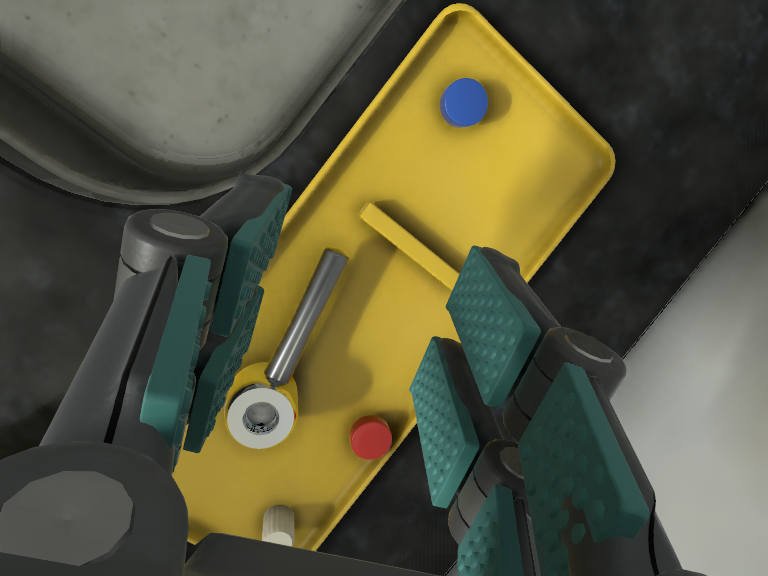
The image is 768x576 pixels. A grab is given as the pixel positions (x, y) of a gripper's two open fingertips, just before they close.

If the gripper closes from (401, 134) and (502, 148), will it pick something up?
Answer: No

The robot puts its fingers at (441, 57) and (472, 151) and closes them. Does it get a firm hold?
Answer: Yes

